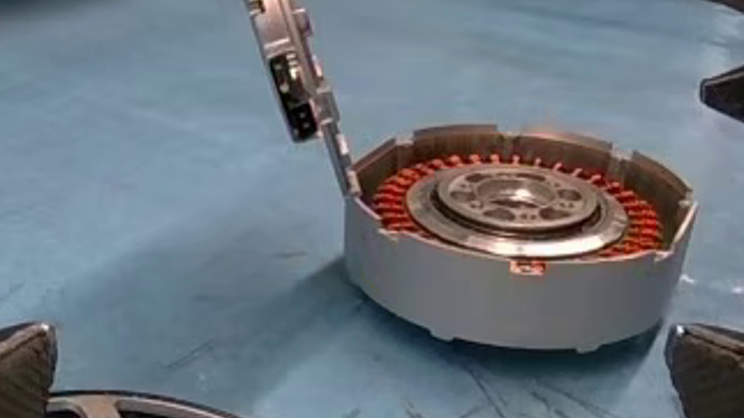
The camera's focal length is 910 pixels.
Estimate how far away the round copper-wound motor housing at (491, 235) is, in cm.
22.8
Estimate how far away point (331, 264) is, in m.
0.277
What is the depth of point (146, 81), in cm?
42.1
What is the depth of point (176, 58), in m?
0.453
